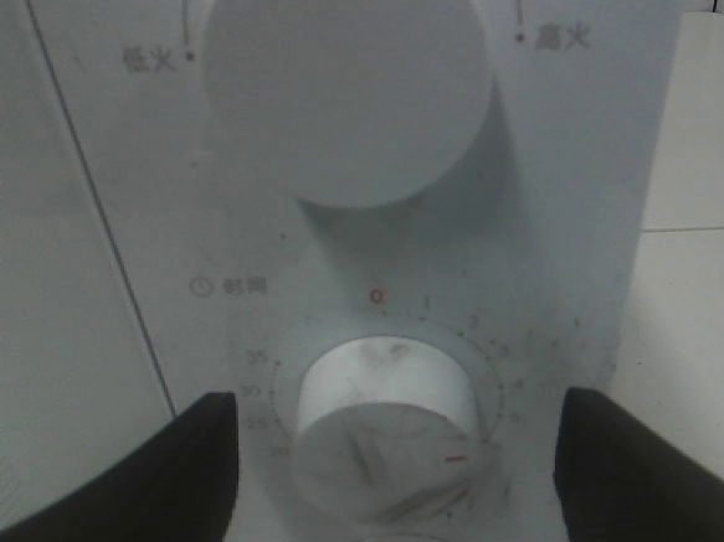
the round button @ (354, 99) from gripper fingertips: 2.7 inches
